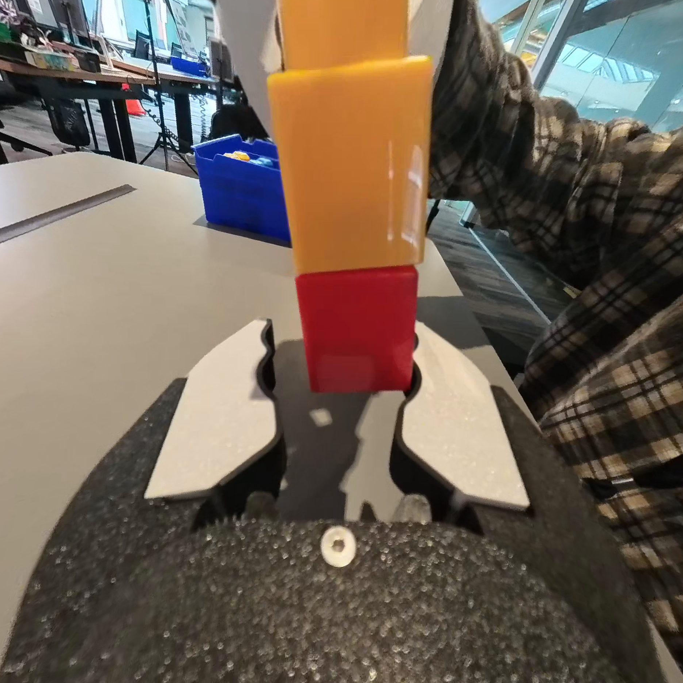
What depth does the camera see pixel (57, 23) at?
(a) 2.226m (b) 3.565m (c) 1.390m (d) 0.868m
a
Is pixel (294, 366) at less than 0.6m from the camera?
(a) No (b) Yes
b
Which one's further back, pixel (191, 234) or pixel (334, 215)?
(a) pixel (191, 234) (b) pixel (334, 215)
a
